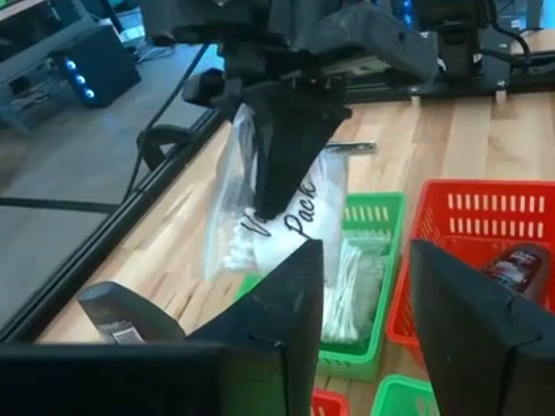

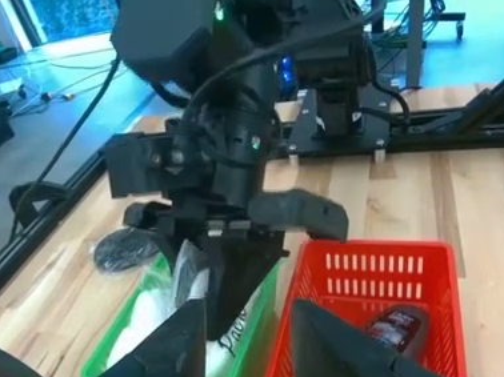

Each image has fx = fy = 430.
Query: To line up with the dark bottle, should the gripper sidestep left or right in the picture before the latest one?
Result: right
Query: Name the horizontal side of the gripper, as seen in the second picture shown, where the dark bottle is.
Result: right
